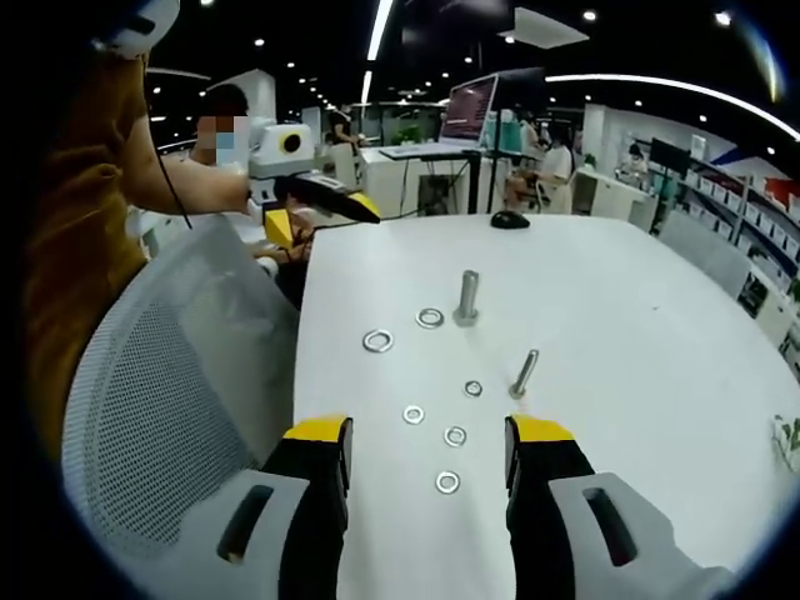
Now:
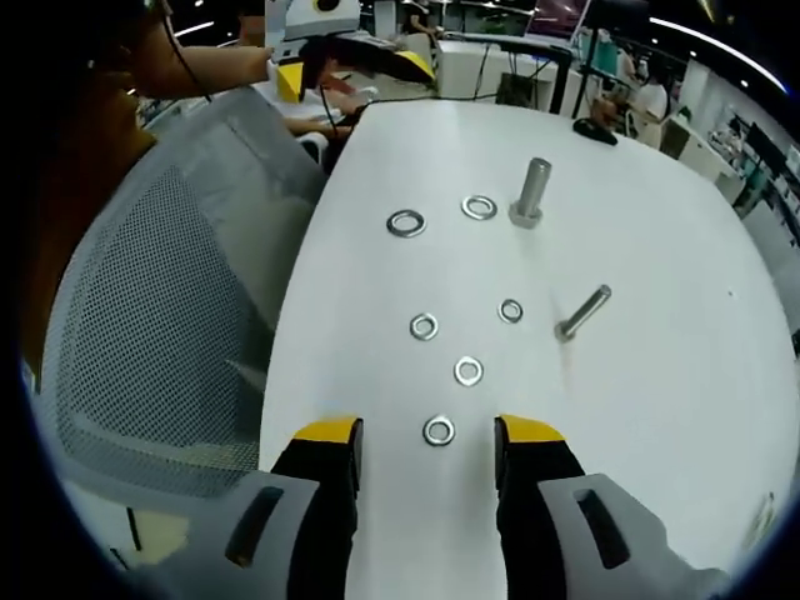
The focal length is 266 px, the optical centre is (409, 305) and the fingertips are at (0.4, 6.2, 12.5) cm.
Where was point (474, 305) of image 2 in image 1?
[445, 391]
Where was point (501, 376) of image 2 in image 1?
[480, 434]
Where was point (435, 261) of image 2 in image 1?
[407, 366]
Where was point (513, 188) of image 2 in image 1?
[452, 297]
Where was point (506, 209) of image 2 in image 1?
[451, 315]
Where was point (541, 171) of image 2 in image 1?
[472, 280]
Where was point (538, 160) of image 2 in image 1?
[468, 272]
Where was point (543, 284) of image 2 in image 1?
[492, 363]
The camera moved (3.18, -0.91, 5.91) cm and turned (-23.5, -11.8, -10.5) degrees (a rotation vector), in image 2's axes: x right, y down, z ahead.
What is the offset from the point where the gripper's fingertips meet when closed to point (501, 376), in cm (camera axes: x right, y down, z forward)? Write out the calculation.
Match in image 1: (480, 434)
Lens distortion: too large to triangulate
Depth ~ 15.7 cm
Right of the camera ~ 5.9 cm
Down from the camera ~ 4.6 cm
Offset = (right, down, depth) - fingertips = (5.9, 4.6, 15.7) - (0.4, 6.2, 12.5) = (5.5, -1.6, 3.2) cm
Is that point where the fingertips would close? no
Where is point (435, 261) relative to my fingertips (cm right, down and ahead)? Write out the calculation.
Match in image 1: (407, 366)
Lens distortion: small
Corrected for the turn = (407, 366) rotated by (23.5, 11.8, 10.5) degrees = (462, 259)
Disparity in x = 462 - 435 = 27 px
Pixels from centre = 462 - 409 = 53 px
Depth = (focal length * move right - pixels from centre * move ahead) / disparity = (266 * 3.18 - 53 * 5.91) / 27 = (845.88 - 313.23) / 27 = 532.65 / 27 = 19.7 cm
Right of the camera = (x - centre x) * depth / focal length = (435 - 409) * 19.7 / 266 = 1.9 cm
Down from the camera = (y - centre y) * depth / focal length = (261 - 305) * 19.7 / 266 = -3.3 cm
Offset = (right, down, depth) - fingertips = (1.9, -3.3, 19.7) - (0.4, 6.2, 12.5) = (1.5, -9.5, 7.2) cm
Is that point where the fingertips would close? no
